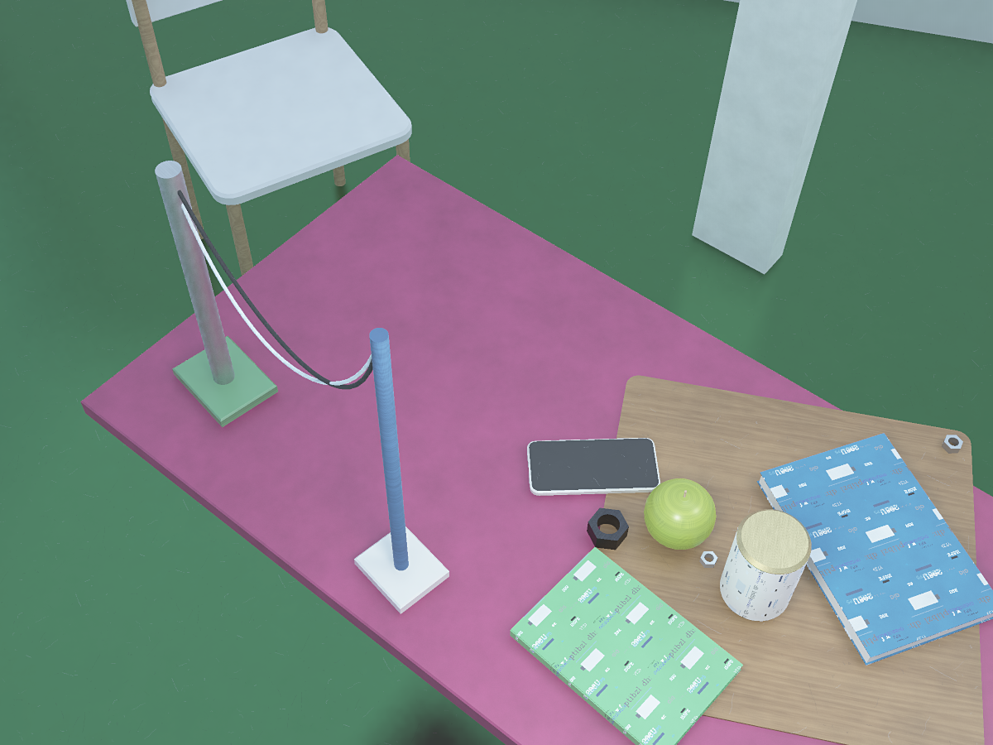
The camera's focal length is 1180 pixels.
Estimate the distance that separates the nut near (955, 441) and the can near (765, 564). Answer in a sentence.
My estimate is 1.2 feet.

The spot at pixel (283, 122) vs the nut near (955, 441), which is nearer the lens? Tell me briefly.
The nut near (955, 441), I think.

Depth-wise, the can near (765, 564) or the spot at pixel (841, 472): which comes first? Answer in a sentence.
The can near (765, 564) sits closer.

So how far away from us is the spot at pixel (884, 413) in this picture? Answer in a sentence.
It's about 8.5 feet away.

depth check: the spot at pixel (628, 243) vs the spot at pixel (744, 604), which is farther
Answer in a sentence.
The farther one is the spot at pixel (628, 243).

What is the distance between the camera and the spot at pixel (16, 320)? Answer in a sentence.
I'd say 8.9 feet.

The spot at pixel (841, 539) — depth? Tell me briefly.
Close to 4.2 feet.

